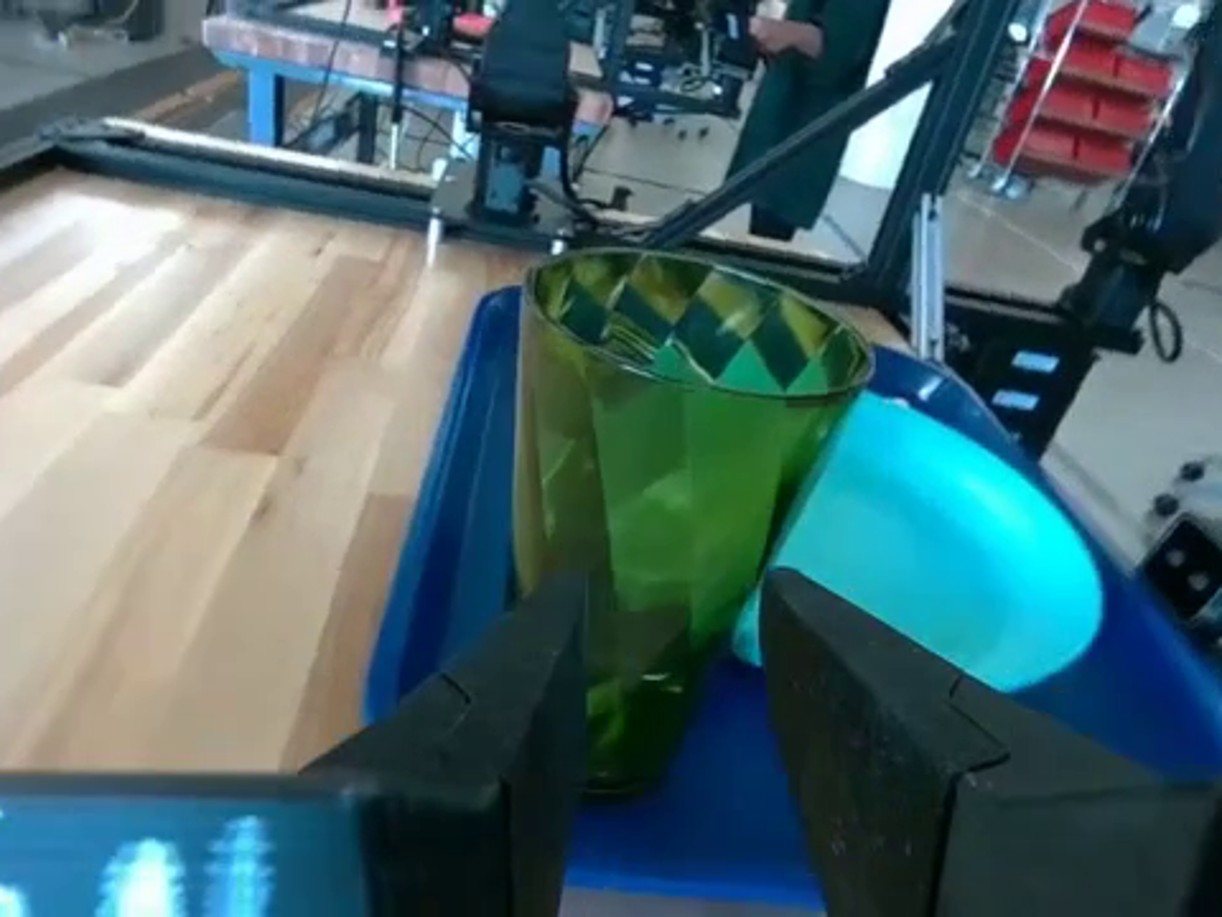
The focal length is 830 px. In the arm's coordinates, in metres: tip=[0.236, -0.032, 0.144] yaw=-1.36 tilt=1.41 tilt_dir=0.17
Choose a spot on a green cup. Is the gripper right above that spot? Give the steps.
Green cup: at (640, 385)
Going straight down, the gripper lands: below the image
Offset right in the image ≈ -0.002 m
Offset up in the image ≈ 0.080 m
Image right, in the arm's axes = (cos(yaw), sin(yaw)) = (cos(-1.36), sin(-1.36)) = (0.209, -0.978)
Image up, in the arm's axes = (-sin(yaw), cos(yaw)) = (0.978, 0.209)
Move = offset right × image right + offset up × image up = -0.002 × (0.209, -0.978) + 0.080 × (0.978, 0.209) = (0.078, 0.019) m
New position = tip + move = (0.236, -0.032) + (0.078, 0.019) = (0.314, -0.013) m
Distance to move = √(0.078² + 0.019²) = 0.080 m
Lined up (within 0.02 m)? 0.080 ≥ 0.02, so no
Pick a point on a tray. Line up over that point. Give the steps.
Tray: at (701, 839)
Going straight down, the gripper lands: below the image
Offset right in the image ≈ 0.050 m
Offset up in the image ≈ 0.086 m
Image right, in the arm's axes = (cos(yaw), sin(yaw)) = (cos(-1.36), sin(-1.36)) = (0.209, -0.978)
Image up, in the arm's axes = (-sin(yaw), cos(yaw)) = (0.978, 0.209)
Move = offset right × image right + offset up × image up = 0.050 × (0.209, -0.978) + 0.086 × (0.978, 0.209) = (0.095, -0.031) m
New position = tip + move = (0.236, -0.032) + (0.095, -0.031) = (0.331, -0.063) m
Distance to move = √(0.095² + (-0.031)²) = 0.100 m
Lined up before moving (within 0.02 m)? 0.100 ≥ 0.02, so no
